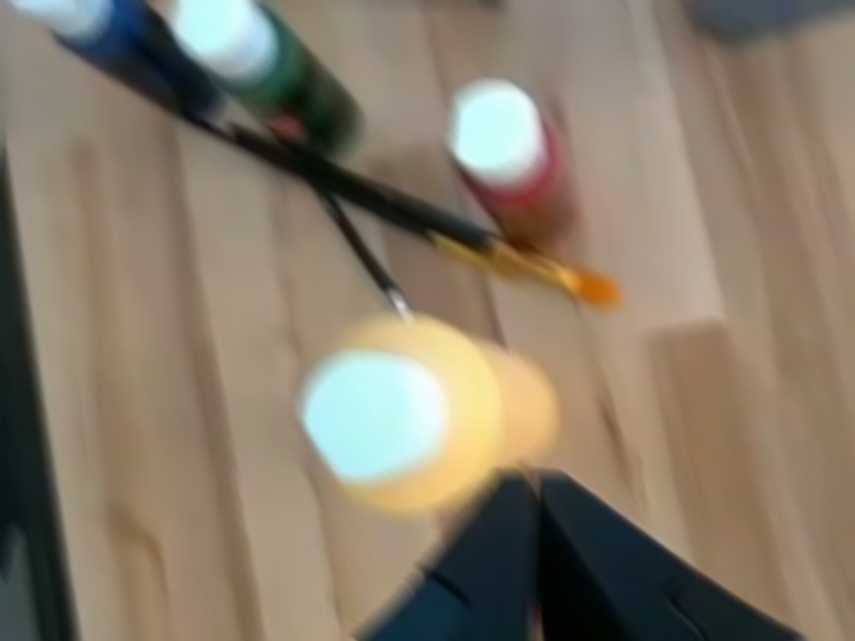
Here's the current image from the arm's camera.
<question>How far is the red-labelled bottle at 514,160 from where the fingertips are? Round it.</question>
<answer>14 centimeters</answer>
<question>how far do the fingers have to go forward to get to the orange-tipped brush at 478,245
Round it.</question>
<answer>23 centimeters</answer>
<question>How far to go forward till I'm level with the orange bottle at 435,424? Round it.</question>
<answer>6 centimeters</answer>
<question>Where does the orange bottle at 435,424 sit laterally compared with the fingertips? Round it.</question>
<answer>left by 2 centimeters</answer>
